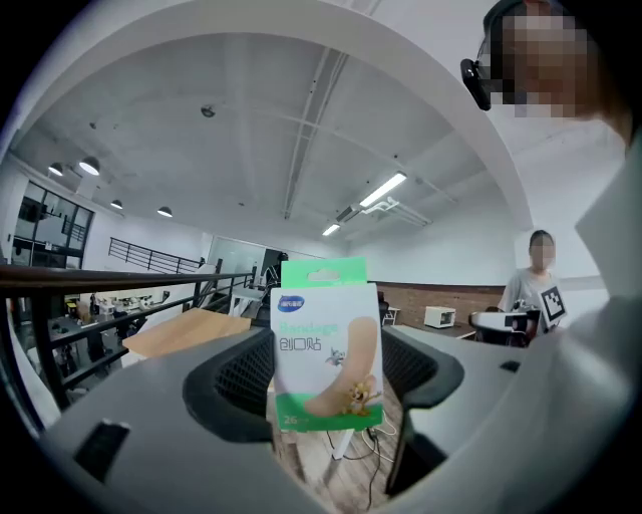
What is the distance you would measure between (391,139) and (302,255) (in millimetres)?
5019

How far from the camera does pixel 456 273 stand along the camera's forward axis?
2.34 m

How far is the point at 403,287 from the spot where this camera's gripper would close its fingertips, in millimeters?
4137

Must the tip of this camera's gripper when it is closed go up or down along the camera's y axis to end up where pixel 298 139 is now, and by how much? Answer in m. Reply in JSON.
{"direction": "up", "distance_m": 2.016}

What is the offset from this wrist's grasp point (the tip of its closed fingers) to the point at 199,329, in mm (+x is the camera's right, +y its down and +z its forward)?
(-780, 407, 625)

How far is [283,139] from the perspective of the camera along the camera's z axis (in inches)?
92.02

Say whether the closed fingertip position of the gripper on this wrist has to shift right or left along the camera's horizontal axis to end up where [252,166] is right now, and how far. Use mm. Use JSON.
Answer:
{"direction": "left", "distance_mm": 1719}

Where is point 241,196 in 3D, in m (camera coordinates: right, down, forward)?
(-2.845, -2.086, 4.714)

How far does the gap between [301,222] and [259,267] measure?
2.69m

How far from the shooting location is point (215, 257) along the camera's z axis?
5.95 m

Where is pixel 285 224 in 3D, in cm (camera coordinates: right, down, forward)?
(-155.8, -131.7, 611.8)

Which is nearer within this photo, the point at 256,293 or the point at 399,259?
the point at 256,293

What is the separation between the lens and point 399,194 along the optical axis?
316.8 centimetres

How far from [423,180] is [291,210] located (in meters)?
4.11

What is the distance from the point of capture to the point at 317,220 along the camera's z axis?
18.915 feet

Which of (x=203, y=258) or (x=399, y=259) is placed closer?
(x=399, y=259)

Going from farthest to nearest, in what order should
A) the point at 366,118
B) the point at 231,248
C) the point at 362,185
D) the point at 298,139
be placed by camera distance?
1. the point at 231,248
2. the point at 362,185
3. the point at 298,139
4. the point at 366,118

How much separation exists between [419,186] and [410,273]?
204.1 cm

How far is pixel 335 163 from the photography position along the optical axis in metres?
2.77

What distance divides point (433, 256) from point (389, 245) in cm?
152.4

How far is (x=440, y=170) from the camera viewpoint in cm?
216.3

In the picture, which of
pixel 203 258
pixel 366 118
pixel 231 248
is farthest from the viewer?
pixel 231 248

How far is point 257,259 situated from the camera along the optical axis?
6341 millimetres

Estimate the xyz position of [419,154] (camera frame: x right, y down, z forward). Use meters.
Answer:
(1.639, -1.729, 2.023)

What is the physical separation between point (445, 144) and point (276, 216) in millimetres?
5839

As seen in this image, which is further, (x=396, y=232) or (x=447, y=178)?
(x=396, y=232)

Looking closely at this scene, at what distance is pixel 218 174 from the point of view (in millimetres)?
3476
